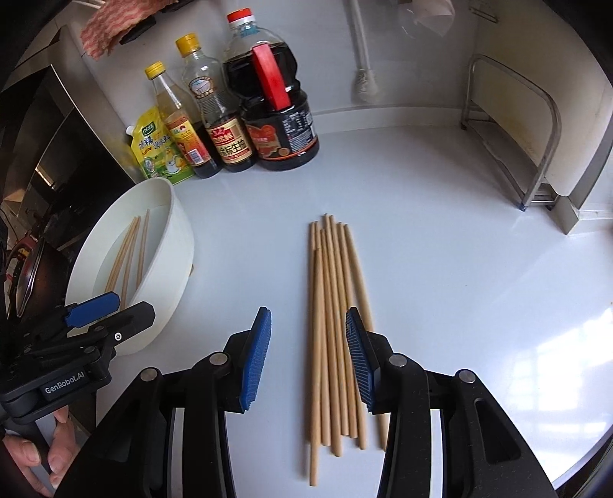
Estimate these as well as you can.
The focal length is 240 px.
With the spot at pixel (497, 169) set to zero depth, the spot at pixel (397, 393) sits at -200 millimetres.
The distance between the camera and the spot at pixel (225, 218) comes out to 326 millimetres.
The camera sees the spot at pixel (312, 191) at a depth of 311 millimetres.
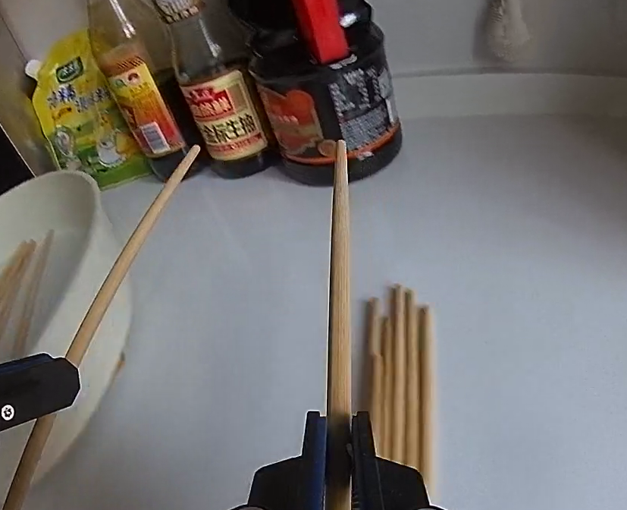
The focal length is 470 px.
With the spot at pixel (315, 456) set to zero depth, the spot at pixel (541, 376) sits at 115 millimetres.
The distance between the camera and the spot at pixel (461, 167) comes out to 342 millimetres.
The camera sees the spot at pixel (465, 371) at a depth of 225 millimetres.
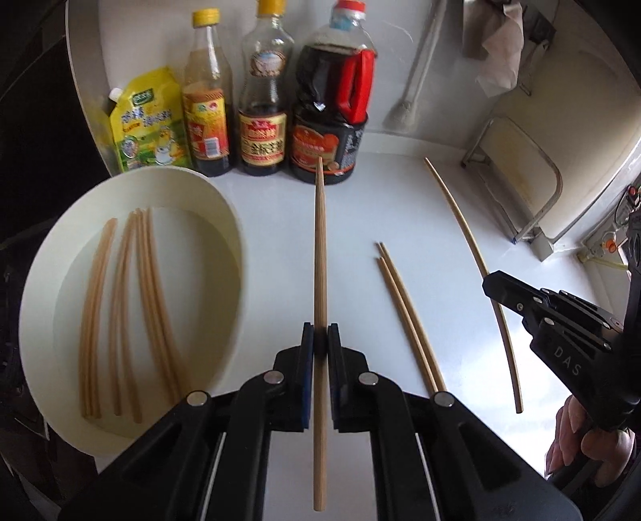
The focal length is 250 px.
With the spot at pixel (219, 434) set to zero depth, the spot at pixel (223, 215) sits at 156 millimetres.
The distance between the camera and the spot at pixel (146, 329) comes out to 183 millimetres.
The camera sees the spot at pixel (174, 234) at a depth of 238 millimetres.
